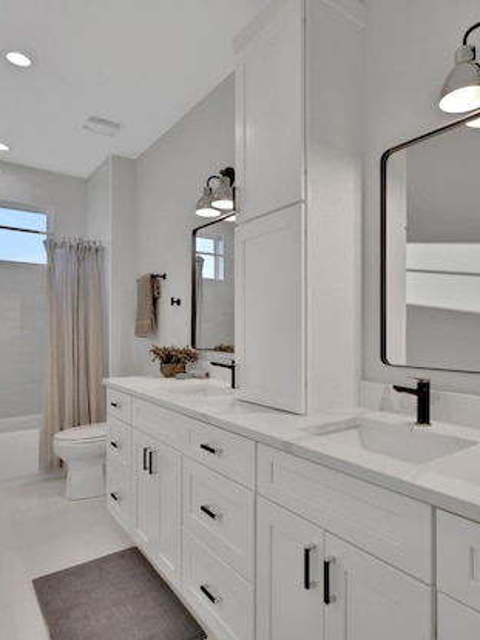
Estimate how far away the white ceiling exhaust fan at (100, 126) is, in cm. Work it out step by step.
Edge pixels: (85, 121), (120, 131)
Real size ≈ 26.4 cm
Apparent size = √((120 − 85)² + (131 − 121)²) = 36 px
Focal length ≈ 420 px
Depth = focal length × real size ÷ apparent size = 420 × 26.4 ÷ 36 = 308.0 cm
